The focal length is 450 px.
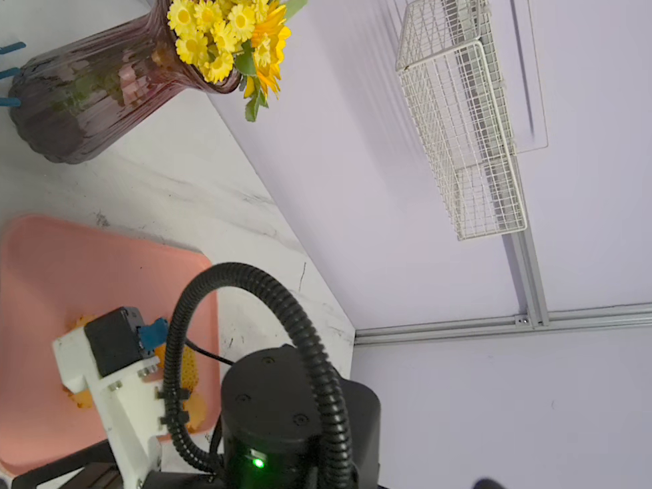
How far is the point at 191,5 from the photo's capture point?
0.944 ft

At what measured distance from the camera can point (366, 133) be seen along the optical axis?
0.767m

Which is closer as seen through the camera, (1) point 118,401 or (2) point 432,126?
(1) point 118,401

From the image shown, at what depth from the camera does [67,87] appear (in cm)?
36.6

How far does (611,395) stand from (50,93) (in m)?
1.001

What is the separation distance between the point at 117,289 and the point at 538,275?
757 mm

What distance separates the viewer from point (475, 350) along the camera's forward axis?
1063 mm

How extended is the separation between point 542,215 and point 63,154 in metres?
0.751

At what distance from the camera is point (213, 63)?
11.94 inches

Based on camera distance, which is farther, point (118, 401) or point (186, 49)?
point (186, 49)

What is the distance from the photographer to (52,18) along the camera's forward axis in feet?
1.486

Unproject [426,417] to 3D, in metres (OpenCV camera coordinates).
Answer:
(0.202, 0.345, 1.003)

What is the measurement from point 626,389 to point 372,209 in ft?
1.775

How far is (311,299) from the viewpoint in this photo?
3.071 feet

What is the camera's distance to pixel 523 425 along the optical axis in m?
0.931

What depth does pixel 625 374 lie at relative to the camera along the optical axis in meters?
0.926

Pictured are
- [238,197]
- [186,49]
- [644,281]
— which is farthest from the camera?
[644,281]

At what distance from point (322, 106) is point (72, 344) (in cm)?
58.7

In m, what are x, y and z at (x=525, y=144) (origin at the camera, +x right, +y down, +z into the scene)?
(0.290, -0.140, 0.741)

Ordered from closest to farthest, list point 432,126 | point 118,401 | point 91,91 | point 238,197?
point 118,401 → point 91,91 → point 432,126 → point 238,197

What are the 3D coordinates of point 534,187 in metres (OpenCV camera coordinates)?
(0.327, -0.085, 0.800)

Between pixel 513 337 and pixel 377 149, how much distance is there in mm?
528

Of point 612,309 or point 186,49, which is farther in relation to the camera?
point 612,309
